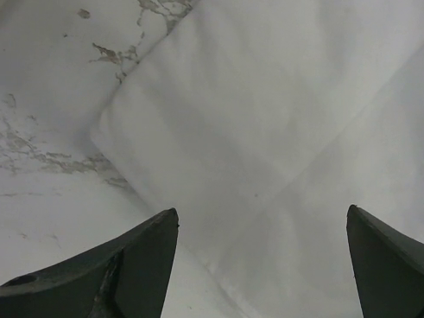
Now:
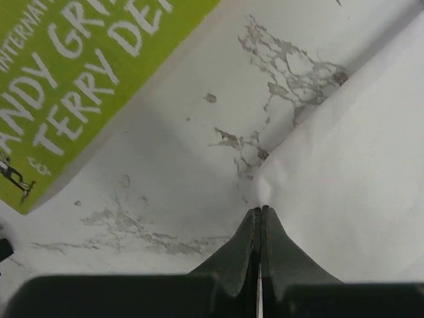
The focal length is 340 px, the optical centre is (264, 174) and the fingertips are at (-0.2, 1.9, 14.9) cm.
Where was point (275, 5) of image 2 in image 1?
out of view
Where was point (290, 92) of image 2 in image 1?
[160, 6]
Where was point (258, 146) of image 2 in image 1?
[137, 60]
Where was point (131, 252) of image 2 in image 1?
[28, 174]
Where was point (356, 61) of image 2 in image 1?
out of view
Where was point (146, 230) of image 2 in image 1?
[39, 150]
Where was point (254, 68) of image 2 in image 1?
out of view
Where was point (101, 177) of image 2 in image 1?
out of view
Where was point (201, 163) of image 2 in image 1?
[84, 80]
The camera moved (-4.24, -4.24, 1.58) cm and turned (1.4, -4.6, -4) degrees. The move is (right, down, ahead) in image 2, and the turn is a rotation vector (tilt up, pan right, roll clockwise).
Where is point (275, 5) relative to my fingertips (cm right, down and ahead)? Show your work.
In image 1: out of view, so can't triangulate
Depth by eye ≈ 13.8 cm
Right of the camera = (x - centre x) * depth / focal length = (275 - 264) * 13.8 / 340 = 0.4 cm
Down from the camera = (y - centre y) * depth / focal length = (5 - 174) * 13.8 / 340 = -6.9 cm
Offset = (right, down, depth) - fingertips = (0.4, -6.9, 13.8) - (-0.2, 1.9, 14.9) = (0.6, -8.8, -1.1) cm
Between the fingers? no
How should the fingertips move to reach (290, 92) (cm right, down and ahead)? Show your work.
In image 1: (160, 6)
Lens distortion: small
Corrected for the turn = (160, 6) rotated by (-1.4, 4.6, 4) degrees = (201, 14)
Disparity in x = 201 - 290 = -89 px
Pixels from centre = 201 - 264 = -63 px
Depth = (focal length * move right - pixels from centre * move ahead) / disparity = (340 * (-4.24) - (-63) * 1.58) / (-89) = (-1441.6 - (-99.54)) / (-89) = -1342.06 / (-89) = 15.1 cm
Right of the camera = (x - centre x) * depth / focal length = (290 - 264) * 15.1 / 340 = 1.2 cm
Down from the camera = (y - centre y) * depth / focal length = (92 - 174) * 15.1 / 340 = -3.6 cm
Offset = (right, down, depth) - fingertips = (1.2, -3.6, 15.1) - (-0.2, 1.9, 14.9) = (1.4, -5.5, 0.2) cm
Between the fingers? no
